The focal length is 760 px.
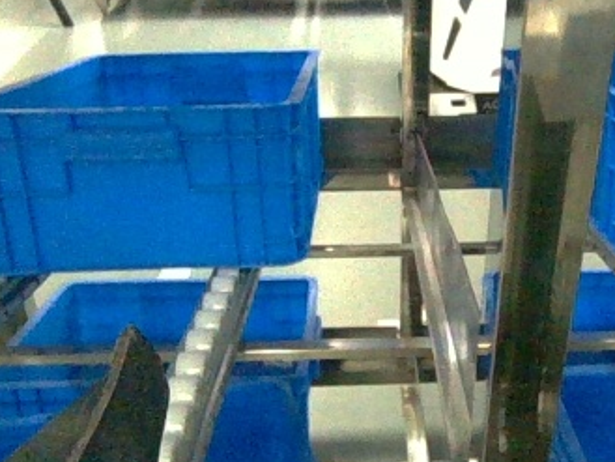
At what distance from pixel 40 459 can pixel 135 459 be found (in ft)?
0.045

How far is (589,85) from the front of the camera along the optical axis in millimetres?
285

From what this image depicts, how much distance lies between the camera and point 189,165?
0.720m

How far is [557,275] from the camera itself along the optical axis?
0.334 m

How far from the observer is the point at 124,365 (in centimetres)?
9.7

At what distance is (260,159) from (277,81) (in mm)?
396

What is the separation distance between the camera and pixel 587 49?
0.278 metres

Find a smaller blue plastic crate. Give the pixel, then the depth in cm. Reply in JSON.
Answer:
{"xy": [143, 159], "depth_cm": 71.9}

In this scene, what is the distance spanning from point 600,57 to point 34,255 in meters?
0.617

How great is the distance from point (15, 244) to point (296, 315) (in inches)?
21.00

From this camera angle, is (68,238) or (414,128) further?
(414,128)

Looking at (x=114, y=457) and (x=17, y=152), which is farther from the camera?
(x=17, y=152)

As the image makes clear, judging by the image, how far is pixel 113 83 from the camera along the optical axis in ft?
3.648

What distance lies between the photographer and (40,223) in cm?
75.2

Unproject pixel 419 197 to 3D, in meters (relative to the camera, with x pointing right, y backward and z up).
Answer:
(0.136, -0.898, 0.041)

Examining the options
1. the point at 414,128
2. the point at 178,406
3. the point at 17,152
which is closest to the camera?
the point at 178,406

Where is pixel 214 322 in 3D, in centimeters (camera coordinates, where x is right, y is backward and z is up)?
(-7.9, -68.3, -8.0)

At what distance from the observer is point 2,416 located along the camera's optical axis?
1.041 m
